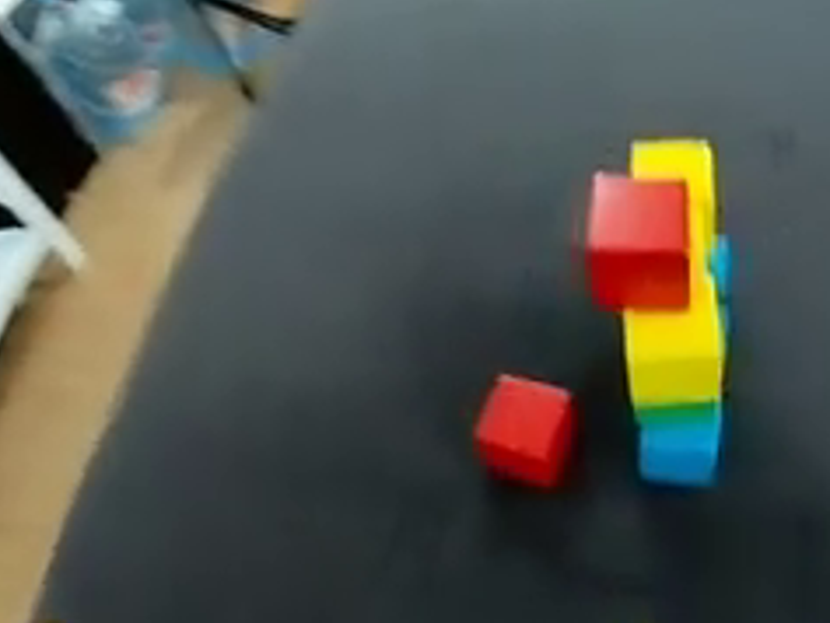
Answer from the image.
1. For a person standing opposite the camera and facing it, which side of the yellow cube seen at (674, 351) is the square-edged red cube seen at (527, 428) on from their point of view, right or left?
right
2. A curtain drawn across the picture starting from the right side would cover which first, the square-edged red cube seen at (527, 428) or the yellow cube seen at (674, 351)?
the yellow cube
